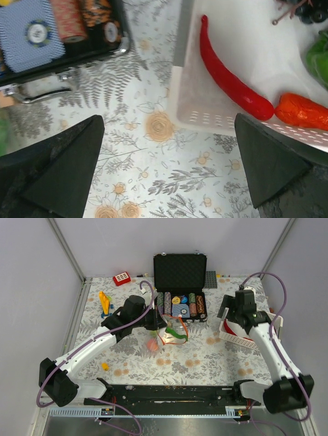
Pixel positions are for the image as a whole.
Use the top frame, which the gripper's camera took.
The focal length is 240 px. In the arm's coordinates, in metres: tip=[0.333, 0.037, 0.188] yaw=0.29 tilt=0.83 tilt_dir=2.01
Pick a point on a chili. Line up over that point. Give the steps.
Chili: at (231, 82)
Spot straight below the gripper: (192, 95)
Offset right in the image ≈ 0.052 m
Offset up in the image ≈ 0.019 m
Image right, in the arm's axes = (cos(yaw), sin(yaw)) = (cos(0.29), sin(0.29)) = (0.958, 0.286)
Image up, in the arm's axes = (-sin(yaw), cos(yaw)) = (-0.286, 0.958)
Move = offset right × image right + offset up × image up = 0.052 × (0.958, 0.286) + 0.019 × (-0.286, 0.958) = (0.044, 0.033) m
Goal = tip + move = (0.333, 0.037) + (0.044, 0.033) = (0.377, 0.070) m
Length of the move = √(0.044² + 0.033²) = 0.055 m
Lined up to begin with (within 0.02 m)? 0.055 ≥ 0.02, so no
